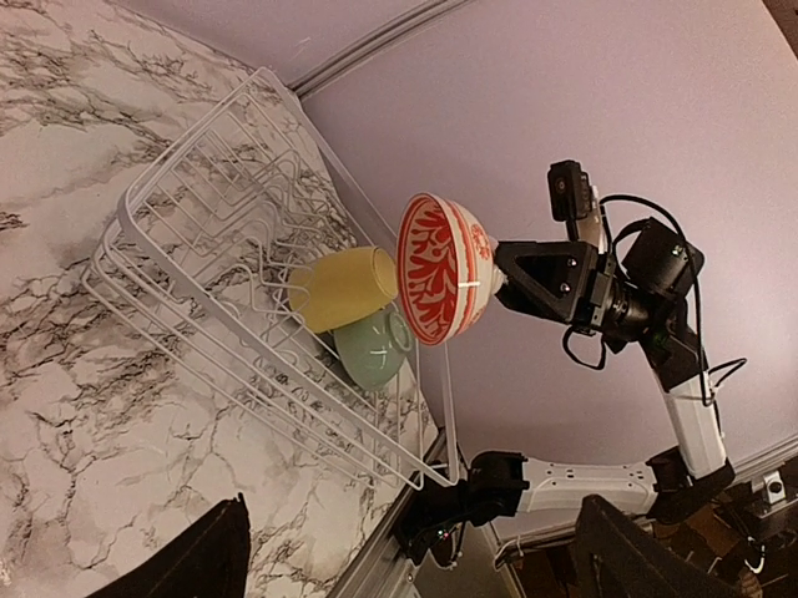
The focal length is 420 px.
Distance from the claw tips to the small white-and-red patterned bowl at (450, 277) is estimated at 7.9 inches.
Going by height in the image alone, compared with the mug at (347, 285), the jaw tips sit lower.
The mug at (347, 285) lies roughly 13.4 inches from the fingertips.
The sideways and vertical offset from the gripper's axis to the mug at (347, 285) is 2.4 inches left and 2.7 inches down.
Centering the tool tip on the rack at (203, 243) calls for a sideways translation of 8.1 inches left.
